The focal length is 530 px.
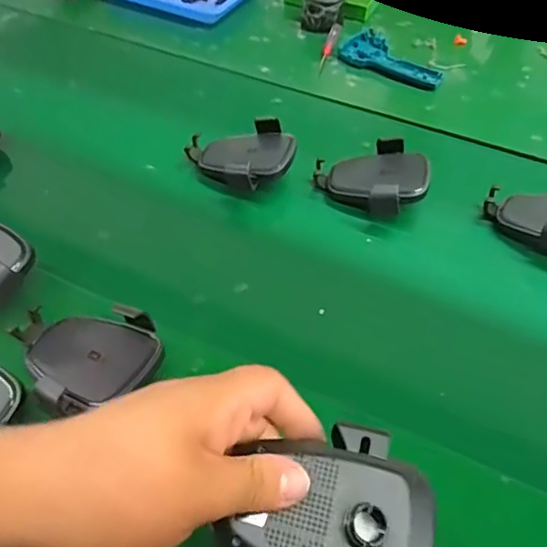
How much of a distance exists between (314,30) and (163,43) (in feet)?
0.73

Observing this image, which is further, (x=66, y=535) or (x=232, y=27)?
(x=232, y=27)

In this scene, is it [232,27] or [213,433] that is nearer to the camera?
[213,433]

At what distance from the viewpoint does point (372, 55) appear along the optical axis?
75.1cm

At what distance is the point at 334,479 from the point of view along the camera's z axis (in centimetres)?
25.3

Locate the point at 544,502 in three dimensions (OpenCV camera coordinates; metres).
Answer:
(0.194, 0.164, 0.383)

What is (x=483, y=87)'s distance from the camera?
28.24 inches

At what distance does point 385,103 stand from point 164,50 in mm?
329

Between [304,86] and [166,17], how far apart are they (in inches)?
11.41

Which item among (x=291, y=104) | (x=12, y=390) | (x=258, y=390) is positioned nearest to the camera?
(x=258, y=390)

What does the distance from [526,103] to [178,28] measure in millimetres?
514

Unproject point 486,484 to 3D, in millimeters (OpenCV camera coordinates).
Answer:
(164, 163, 413)

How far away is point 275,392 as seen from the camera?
0.866 feet

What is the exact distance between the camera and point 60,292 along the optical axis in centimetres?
51.9

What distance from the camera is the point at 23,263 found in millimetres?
427

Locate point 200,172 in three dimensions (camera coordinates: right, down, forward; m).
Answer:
(-0.081, -0.112, 0.594)

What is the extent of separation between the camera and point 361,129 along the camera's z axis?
0.65 meters

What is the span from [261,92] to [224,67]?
79 millimetres

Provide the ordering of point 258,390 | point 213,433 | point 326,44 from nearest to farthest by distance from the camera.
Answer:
1. point 213,433
2. point 258,390
3. point 326,44

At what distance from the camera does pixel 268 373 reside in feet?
0.88

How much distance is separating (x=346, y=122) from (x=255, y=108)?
0.12m

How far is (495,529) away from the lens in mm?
399

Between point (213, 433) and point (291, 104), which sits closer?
point (213, 433)
